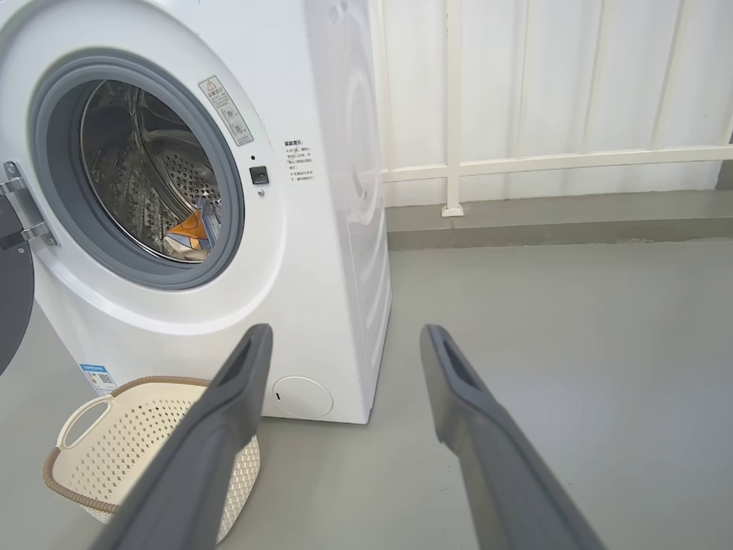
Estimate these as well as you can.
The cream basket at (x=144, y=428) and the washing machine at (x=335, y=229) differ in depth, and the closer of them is the washing machine.
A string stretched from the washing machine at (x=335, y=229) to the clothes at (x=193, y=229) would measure 308 millimetres.
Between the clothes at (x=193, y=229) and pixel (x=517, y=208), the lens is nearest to the clothes at (x=193, y=229).
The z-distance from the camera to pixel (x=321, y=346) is 526 millimetres.
